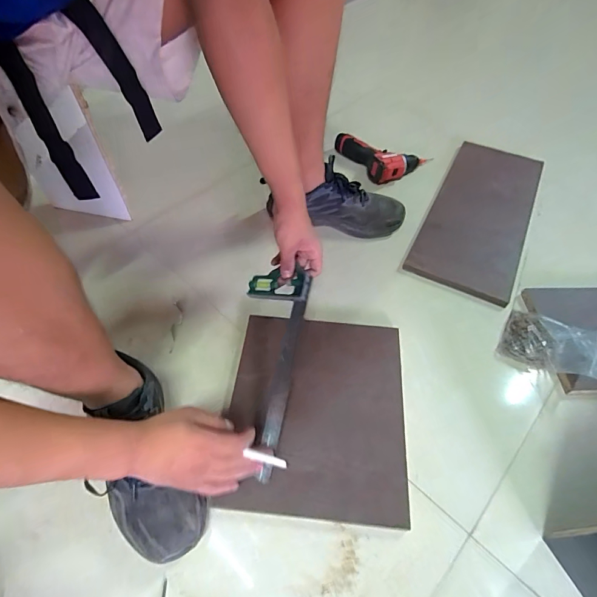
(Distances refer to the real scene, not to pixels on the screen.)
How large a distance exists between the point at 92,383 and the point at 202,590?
0.937 ft

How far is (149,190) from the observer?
0.86 metres

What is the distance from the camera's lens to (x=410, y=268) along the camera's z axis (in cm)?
74.4

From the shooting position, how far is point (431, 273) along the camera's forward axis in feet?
2.40

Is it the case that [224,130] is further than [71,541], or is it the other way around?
[224,130]

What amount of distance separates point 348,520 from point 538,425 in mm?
332

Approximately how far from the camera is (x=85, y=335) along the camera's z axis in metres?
0.36

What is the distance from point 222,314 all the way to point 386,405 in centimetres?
31.9

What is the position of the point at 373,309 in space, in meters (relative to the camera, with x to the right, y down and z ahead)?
(0.139, 0.020, 0.696)

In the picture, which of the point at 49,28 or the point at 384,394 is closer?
the point at 49,28

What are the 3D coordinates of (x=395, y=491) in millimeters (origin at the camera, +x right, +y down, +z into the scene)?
(131, 262, 507)

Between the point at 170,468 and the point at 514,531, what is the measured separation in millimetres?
445

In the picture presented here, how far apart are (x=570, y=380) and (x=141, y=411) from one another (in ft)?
2.11

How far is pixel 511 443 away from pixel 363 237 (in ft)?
1.48

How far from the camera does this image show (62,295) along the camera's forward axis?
1.030 feet

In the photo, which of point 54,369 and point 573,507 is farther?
point 573,507

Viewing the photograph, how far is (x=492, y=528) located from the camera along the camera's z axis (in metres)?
0.49

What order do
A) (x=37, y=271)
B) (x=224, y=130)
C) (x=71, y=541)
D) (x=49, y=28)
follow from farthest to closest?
(x=224, y=130) → (x=71, y=541) → (x=49, y=28) → (x=37, y=271)

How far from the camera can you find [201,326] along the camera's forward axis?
0.67 metres

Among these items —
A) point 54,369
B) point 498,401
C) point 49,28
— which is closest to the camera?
point 54,369

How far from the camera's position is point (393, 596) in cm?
45.0

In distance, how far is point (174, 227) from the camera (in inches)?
34.29

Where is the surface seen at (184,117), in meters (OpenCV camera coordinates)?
(-0.268, -0.426, 0.880)
